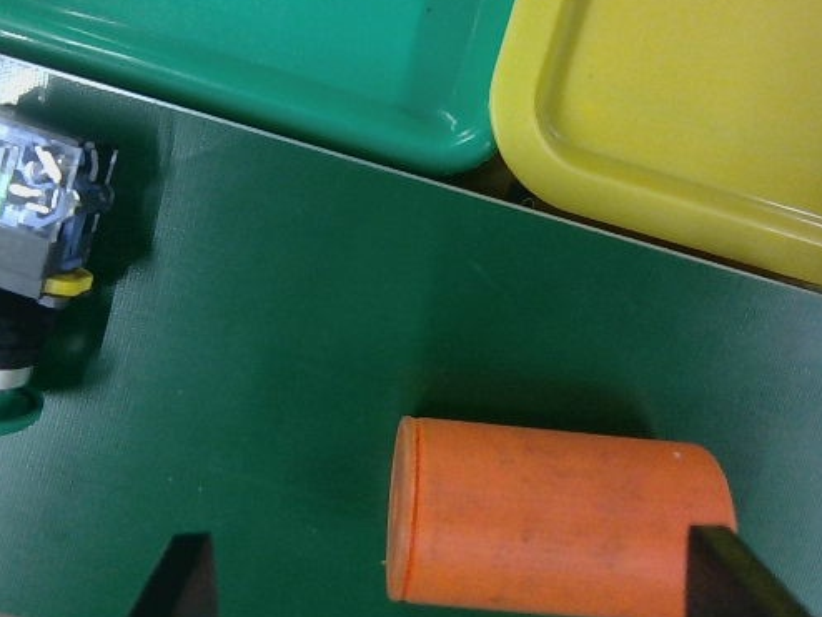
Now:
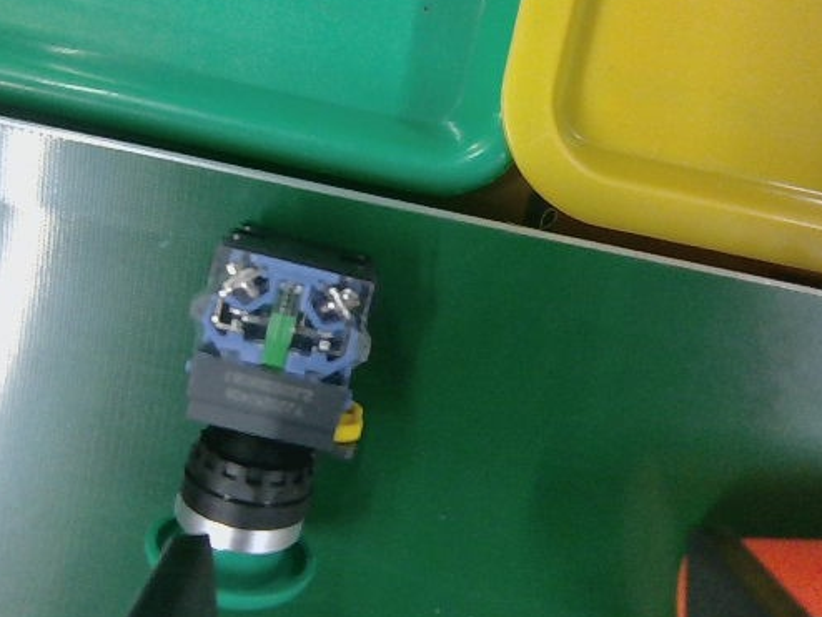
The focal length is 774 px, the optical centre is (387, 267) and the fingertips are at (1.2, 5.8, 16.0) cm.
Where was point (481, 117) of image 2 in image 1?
[472, 109]
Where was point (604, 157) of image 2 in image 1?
[581, 154]
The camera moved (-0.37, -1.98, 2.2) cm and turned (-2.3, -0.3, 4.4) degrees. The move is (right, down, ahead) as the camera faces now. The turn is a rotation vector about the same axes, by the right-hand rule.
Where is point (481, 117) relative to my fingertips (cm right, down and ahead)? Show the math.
In image 1: (472, 109)
Lens distortion: small
Corrected for the turn = (472, 109) rotated by (2.3, 0.3, -4.4) degrees = (463, 70)
Disparity in y = 70 - 117 = -47 px
Pixels from centre = 70 - 267 = -197 px
Depth = (focal length × move down - pixels from centre × move ahead) / disparity = (774 × (-1.98) - (-197) × 2.2) / (-47) = (-1532.52 - (-433.4)) / (-47) = -1099.12 / (-47) = 23.4 cm
Right of the camera = (x - centre x) × depth / focal length = (481 - 387) × 23.4 / 774 = 2.8 cm
Down from the camera = (y - centre y) × depth / focal length = (117 - 267) × 23.4 / 774 = -4.5 cm
From the fingertips = (right, down, depth) - fingertips = (2.8, -4.5, 23.4) - (1.2, 5.8, 16.0) = (1.6, -10.3, 7.4) cm
Between the fingers? no
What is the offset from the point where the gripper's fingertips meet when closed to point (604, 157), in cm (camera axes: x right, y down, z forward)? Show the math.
In image 1: (581, 154)
Lens distortion: small
Corrected for the turn = (581, 154) rotated by (2.3, 0.3, -4.4) degrees = (576, 107)
Disparity in y = 107 - 157 = -50 px
Pixels from centre = 107 - 267 = -160 px
Depth = (focal length × move down - pixels from centre × move ahead) / disparity = (774 × (-1.98) - (-160) × 2.2) / (-50) = (-1532.52 - (-352)) / (-50) = -1180.52 / (-50) = 23.6 cm
Right of the camera = (x - centre x) × depth / focal length = (604 - 387) × 23.6 / 774 = 6.6 cm
Down from the camera = (y - centre y) × depth / focal length = (157 - 267) × 23.6 / 774 = -3.4 cm
From the fingertips = (right, down, depth) - fingertips = (6.6, -3.4, 23.6) - (1.2, 5.8, 16.0) = (5.4, -9.2, 7.6) cm
Between the fingers? no
